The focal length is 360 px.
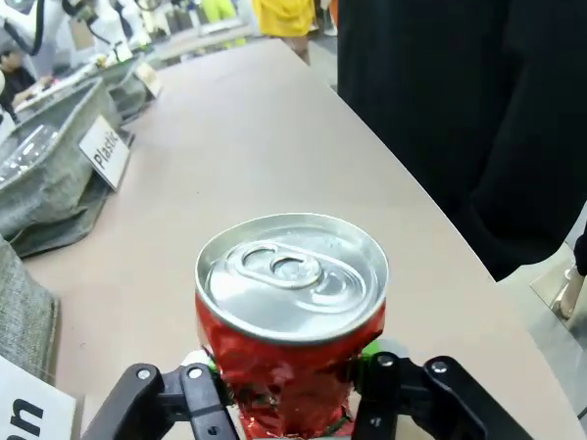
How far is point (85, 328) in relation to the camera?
0.829 ft

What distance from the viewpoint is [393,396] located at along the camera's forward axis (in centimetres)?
9.0

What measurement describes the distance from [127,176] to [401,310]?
0.38 metres

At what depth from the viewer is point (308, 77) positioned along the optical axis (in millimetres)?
603

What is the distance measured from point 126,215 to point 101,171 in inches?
2.80

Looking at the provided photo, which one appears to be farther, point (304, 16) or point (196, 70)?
point (304, 16)

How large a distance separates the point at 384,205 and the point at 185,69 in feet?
2.51

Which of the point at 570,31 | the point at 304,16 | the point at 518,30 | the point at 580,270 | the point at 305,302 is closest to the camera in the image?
the point at 305,302

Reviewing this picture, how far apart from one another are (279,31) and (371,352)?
277.1 centimetres

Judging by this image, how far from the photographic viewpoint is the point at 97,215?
1.230 feet

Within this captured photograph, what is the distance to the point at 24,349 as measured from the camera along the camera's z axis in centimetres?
19.2

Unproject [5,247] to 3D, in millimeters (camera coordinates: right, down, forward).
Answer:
(-224, 20, 213)

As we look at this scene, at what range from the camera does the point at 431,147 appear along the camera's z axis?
0.40 meters

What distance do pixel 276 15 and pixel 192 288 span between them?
8.536ft

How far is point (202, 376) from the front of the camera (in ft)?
0.34

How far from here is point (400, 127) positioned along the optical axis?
16.74 inches

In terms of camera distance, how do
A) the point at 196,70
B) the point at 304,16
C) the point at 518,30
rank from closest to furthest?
the point at 518,30 → the point at 196,70 → the point at 304,16

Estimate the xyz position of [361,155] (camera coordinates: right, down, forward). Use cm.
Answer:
(7.3, -7.0, 37.6)

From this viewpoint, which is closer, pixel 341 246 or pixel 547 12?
pixel 341 246

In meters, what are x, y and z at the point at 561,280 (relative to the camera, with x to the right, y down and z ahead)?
(1.139, 0.250, 1.200)

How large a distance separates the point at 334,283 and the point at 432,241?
19.3cm

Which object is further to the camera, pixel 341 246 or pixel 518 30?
pixel 518 30

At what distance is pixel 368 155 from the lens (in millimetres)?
374
